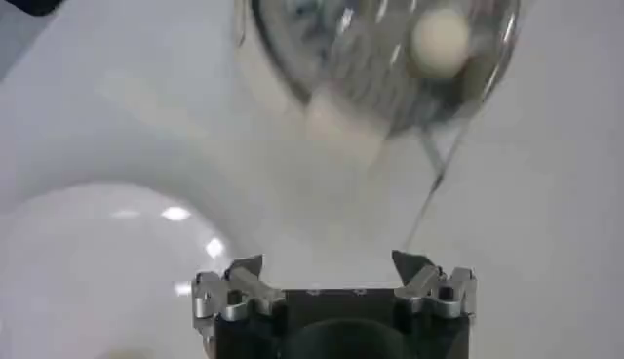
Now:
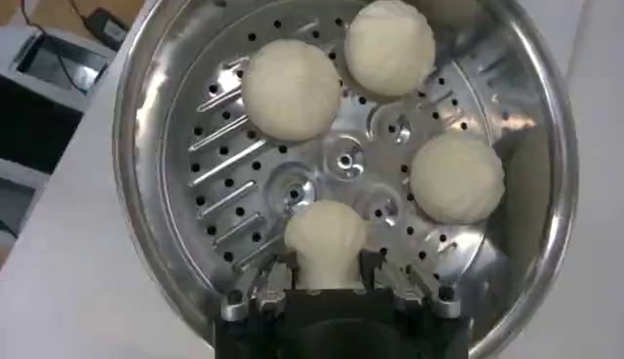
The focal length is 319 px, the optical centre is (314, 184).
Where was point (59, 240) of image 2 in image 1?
[99, 27]
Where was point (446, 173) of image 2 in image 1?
[438, 28]
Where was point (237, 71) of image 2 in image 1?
out of view
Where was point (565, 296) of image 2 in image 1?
[471, 186]
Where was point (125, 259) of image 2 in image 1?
[157, 62]
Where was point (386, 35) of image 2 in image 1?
out of view
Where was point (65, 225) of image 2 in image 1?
[106, 16]
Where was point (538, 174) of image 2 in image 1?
[494, 37]
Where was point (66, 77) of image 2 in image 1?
out of view
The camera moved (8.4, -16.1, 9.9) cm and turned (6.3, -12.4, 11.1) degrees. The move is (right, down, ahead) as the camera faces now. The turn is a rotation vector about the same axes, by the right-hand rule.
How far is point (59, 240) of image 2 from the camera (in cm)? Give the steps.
Match in image 1: (99, 27)
Lens distortion: small
Without the rotation = (99, 27) rotated by (-6.3, 12.4, -11.1) degrees = (175, 114)
Disparity in y = 114 - 240 = -126 px
Pixels from centre = 114 - 184 = -70 px
Depth = (focal length × move down - pixels from centre × move ahead) / disparity = (319 × (-16.1) - (-70) × 9.9) / (-126) = (-5135.9 - (-693)) / (-126) = -4442.9 / (-126) = 35.3 cm
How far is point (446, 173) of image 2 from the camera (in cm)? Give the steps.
Match in image 1: (438, 28)
Lens distortion: small
Without the rotation = (438, 28) rotated by (-6.3, 12.4, -11.1) degrees = (484, 28)
Disparity in y = 28 - 173 = -145 px
Pixels from centre = 28 - 184 = -156 px
Depth = (focal length × move down - pixels from centre × move ahead) / disparity = (319 × (-16.1) - (-156) × 9.9) / (-145) = (-5135.9 - (-1544.4)) / (-145) = -3591.5 / (-145) = 24.8 cm
